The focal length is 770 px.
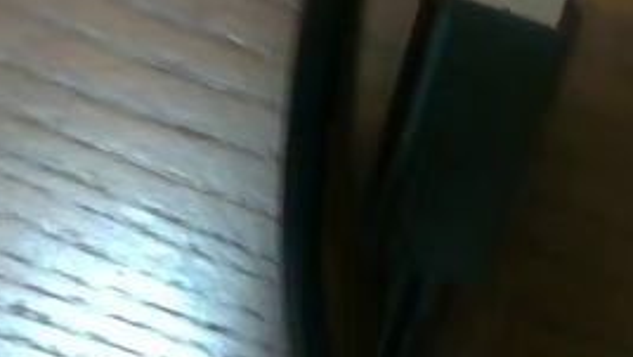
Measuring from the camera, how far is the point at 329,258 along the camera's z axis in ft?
0.280

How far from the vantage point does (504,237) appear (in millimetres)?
84

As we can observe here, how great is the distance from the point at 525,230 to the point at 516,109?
0.014 meters

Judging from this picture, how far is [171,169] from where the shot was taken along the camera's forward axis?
0.287 ft

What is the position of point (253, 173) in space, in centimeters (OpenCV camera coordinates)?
(-0.7, 0.0, 8.7)

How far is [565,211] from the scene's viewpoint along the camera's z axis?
0.273 ft

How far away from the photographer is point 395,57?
0.083m

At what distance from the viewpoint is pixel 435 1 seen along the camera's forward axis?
0.262 feet

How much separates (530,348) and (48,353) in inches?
2.27

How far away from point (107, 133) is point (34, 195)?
0.012 metres

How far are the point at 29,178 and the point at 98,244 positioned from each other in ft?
0.035

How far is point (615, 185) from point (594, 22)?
0.018 meters

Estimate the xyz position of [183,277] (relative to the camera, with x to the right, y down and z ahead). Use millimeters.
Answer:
(-15, 12, 90)

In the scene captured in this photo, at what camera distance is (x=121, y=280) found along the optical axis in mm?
91

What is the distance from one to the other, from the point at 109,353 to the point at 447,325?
0.133 ft

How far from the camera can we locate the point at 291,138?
0.084 metres

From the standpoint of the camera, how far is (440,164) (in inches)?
3.20

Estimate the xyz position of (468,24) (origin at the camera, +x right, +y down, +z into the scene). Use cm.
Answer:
(1.6, -1.6, 7.9)
